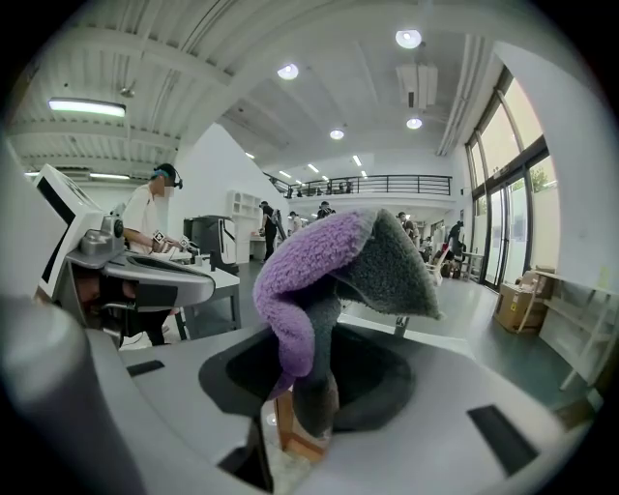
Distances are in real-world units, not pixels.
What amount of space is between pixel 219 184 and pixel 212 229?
166.0cm

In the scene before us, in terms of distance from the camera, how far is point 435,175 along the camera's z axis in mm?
3983

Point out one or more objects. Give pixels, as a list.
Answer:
- cloth (329,275)

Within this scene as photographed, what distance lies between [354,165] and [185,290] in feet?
21.63

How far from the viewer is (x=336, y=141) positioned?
4.85m

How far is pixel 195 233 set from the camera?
81.43 inches

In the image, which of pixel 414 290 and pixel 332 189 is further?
pixel 332 189

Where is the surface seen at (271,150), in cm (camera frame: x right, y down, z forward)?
(-161.3, -420.2, 530.9)

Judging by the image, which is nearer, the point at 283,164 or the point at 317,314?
the point at 317,314

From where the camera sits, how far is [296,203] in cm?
661.2

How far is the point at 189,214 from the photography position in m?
2.43

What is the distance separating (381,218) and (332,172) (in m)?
6.72

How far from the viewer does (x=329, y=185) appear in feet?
19.75

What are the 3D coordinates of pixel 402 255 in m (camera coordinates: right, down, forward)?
(0.048, 0.003, 0.068)

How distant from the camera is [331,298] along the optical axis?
94mm

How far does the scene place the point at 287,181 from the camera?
6412 millimetres

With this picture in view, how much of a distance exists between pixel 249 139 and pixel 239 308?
6160 millimetres

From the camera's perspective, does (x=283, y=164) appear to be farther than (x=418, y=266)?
Yes
